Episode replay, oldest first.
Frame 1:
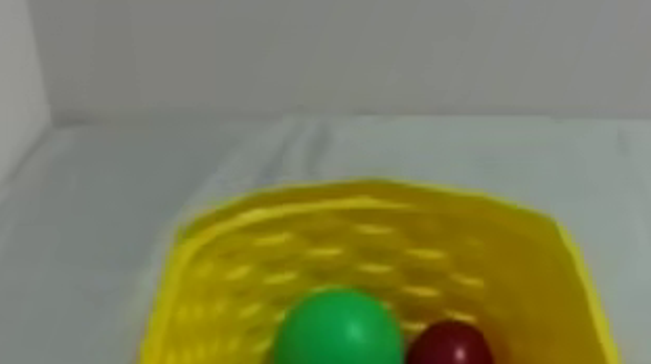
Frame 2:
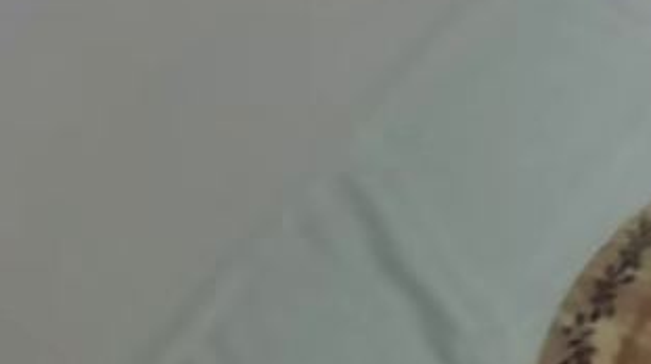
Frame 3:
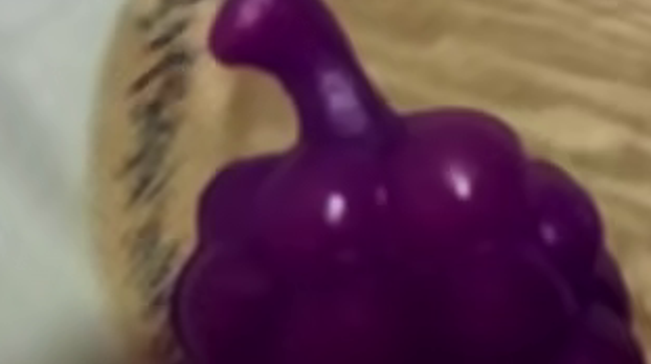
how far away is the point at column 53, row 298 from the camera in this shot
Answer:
Around 29.2cm.
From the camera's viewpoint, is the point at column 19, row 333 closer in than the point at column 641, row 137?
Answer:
No.
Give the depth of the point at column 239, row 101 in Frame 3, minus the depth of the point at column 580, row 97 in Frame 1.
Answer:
-36.3cm.
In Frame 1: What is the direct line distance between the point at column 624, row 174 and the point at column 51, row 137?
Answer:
Around 48.9cm.
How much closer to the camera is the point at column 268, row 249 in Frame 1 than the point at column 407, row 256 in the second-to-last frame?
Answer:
22.2cm.
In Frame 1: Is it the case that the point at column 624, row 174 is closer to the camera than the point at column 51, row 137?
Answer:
Yes.
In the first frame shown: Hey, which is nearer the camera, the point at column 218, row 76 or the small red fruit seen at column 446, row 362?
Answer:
The small red fruit seen at column 446, row 362.
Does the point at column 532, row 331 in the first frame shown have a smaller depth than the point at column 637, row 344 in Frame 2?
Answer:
Yes.
